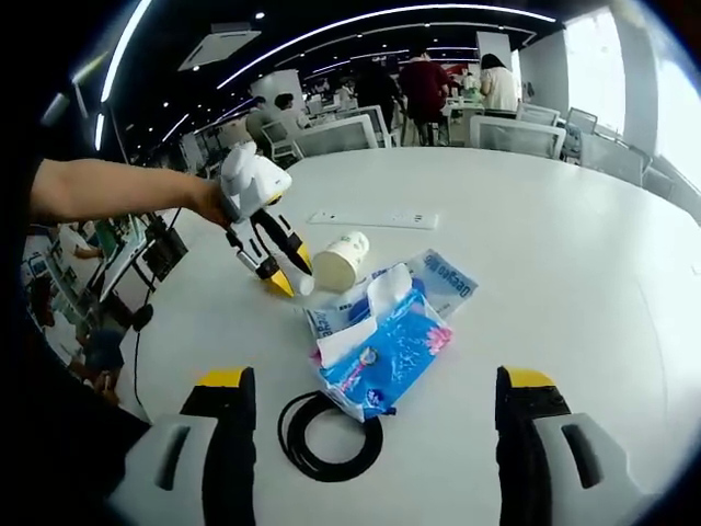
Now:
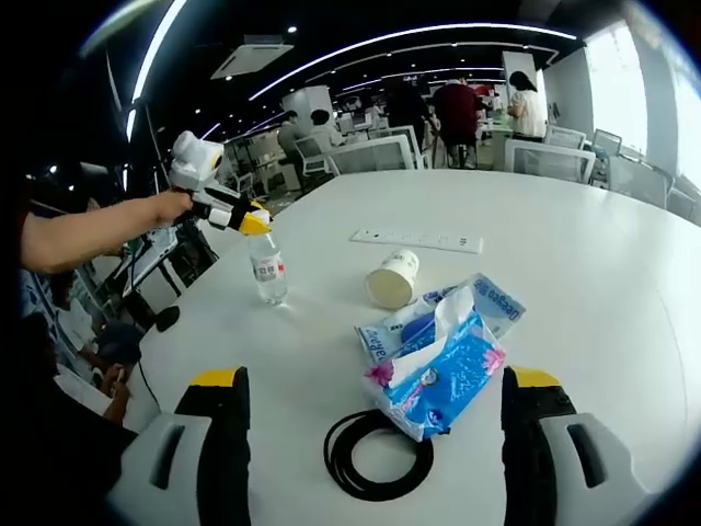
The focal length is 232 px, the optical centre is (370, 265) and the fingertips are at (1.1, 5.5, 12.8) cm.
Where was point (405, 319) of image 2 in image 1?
[354, 299]
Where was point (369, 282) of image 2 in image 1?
[314, 265]
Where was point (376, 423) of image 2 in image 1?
[325, 404]
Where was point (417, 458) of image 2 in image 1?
[367, 439]
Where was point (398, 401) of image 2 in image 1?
[336, 381]
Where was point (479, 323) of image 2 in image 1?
[419, 301]
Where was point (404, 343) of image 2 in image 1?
[349, 323]
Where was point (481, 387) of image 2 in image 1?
[425, 367]
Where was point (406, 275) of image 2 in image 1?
[349, 256]
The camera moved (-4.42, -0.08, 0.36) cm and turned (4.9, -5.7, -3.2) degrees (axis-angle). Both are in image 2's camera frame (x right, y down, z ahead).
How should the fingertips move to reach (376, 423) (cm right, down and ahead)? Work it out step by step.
In image 1: (325, 404)
Lens distortion: too large to triangulate
Estimated depth ≈ 21.4 cm
Right of the camera ≈ 0.6 cm
Down from the camera ≈ 17.5 cm
Offset = (right, down, depth) − fingertips = (0.6, 17.5, 21.4) − (1.1, 5.5, 12.8) = (-0.5, 12.0, 8.6) cm
Would the fingertips close on that exact spot? no
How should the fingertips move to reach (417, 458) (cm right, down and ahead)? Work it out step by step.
In image 1: (367, 439)
Lens distortion: too large to triangulate
Estimated depth ≈ 17.1 cm
Right of the camera ≈ 4.8 cm
Down from the camera ≈ 19.6 cm
Offset = (right, down, depth) − fingertips = (4.8, 19.6, 17.1) − (1.1, 5.5, 12.8) = (3.7, 14.1, 4.3) cm
Would the fingertips close on that exact spot? no
